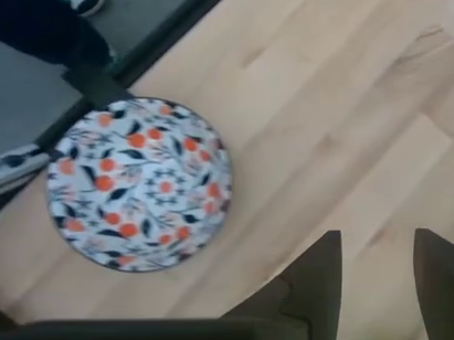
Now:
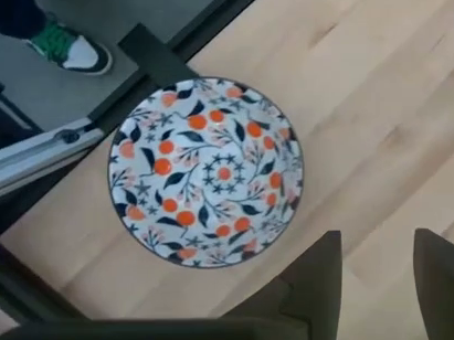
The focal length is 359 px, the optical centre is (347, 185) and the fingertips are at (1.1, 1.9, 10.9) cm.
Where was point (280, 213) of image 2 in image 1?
[215, 218]
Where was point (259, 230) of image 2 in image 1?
[197, 235]
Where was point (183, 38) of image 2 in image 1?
[124, 67]
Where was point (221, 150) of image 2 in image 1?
[161, 166]
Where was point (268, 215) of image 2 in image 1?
[206, 221]
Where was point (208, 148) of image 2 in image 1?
[149, 164]
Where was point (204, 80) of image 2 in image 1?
[136, 99]
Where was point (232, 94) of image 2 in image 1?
[164, 111]
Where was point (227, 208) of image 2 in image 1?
[169, 218]
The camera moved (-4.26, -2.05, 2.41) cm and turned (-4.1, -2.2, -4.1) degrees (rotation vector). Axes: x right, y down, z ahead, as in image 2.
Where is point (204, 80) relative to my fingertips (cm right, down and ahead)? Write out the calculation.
Match in image 1: (136, 99)
Lens distortion: small
Without the rotation = (136, 99) rotated by (4.1, 2.2, 4.1) degrees = (157, 59)
Disparity in x = 157 − 204 = -47 px
Pixels from centre = 157 − 347 = -190 px
Depth = (focal length × move right − pixels from centre × move ahead) / disparity = (359 × (-4.26) − (-190) × 2.41) / (-47) = (-1529.34 − (-457.9)) / (-47) = -1071.44 / (-47) = 22.8 cm
Right of the camera = (x − centre x) × depth / focal length = (204 − 347) × 22.8 / 359 = -9.1 cm
Down from the camera = (y − centre y) × depth / focal length = (80 − 185) × 22.8 / 359 = -6.7 cm
From the fingertips = (right, down, depth) − fingertips = (-9.1, -6.7, 22.8) − (1.1, 1.9, 10.9) = (-10.2, -8.6, 11.9) cm
Would the fingertips close on that exact spot? no
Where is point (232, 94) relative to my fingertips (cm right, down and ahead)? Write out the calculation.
Match in image 1: (164, 111)
Lens distortion: small
Without the rotation = (164, 111) rotated by (4.1, 2.2, 4.1) degrees = (184, 73)
Disparity in x = 184 − 232 = -48 px
Pixels from centre = 184 − 347 = -163 px
Depth = (focal length × move right − pixels from centre × move ahead) / disparity = (359 × (-4.26) − (-163) × 2.41) / (-48) = (-1529.34 − (-392.83)) / (-48) = -1136.51 / (-48) = 23.7 cm
Right of the camera = (x − centre x) × depth / focal length = (232 − 347) × 23.7 / 359 = -7.6 cm
Down from the camera = (y − centre y) × depth / focal length = (94 − 185) × 23.7 / 359 = -6.0 cm
From the fingertips = (right, down, depth) − fingertips = (-7.6, -6.0, 23.7) − (1.1, 1.9, 10.9) = (-8.7, -7.9, 12.8) cm
Would the fingertips close on that exact spot? no
